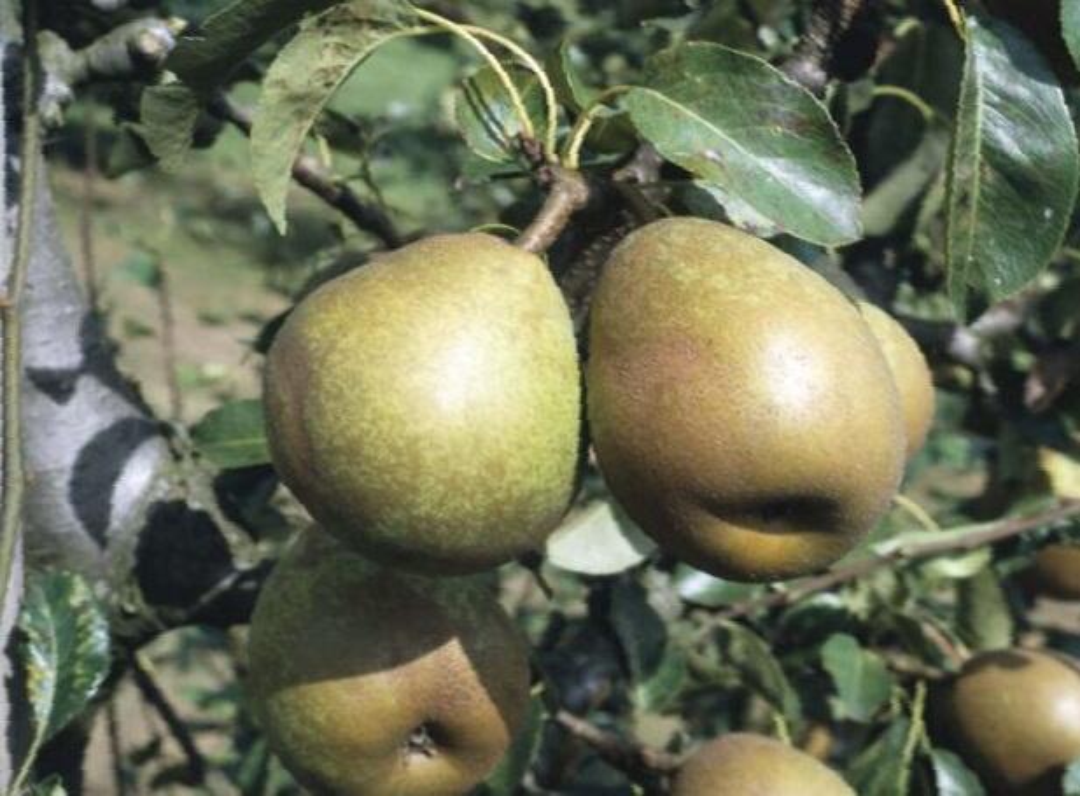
How much is the width of the ripe pear @ (737, 401) (cm)? Answer: 7.7 centimeters
How far does the ripe pear @ (737, 401) lie from the point of view of this shot (cm)? Answer: 52.3 centimeters
